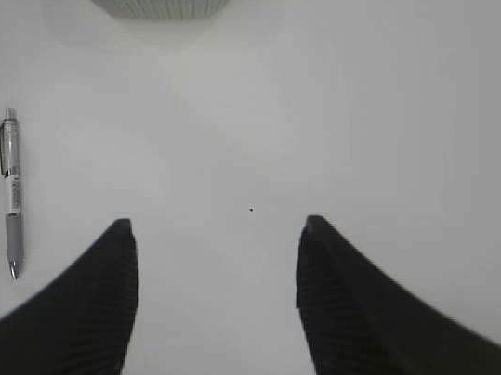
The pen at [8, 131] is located 34.4 cm from the end effector's fingertips.
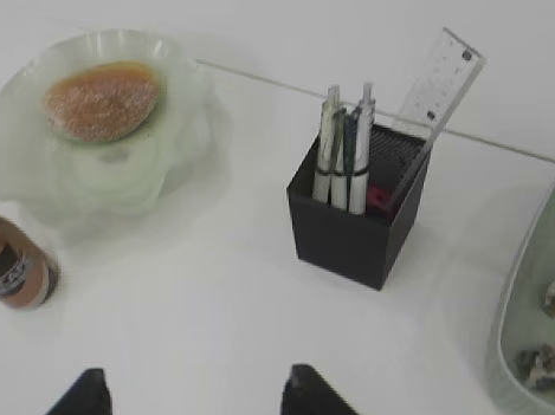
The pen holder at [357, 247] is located 31.0 cm from the end effector's fingertips.
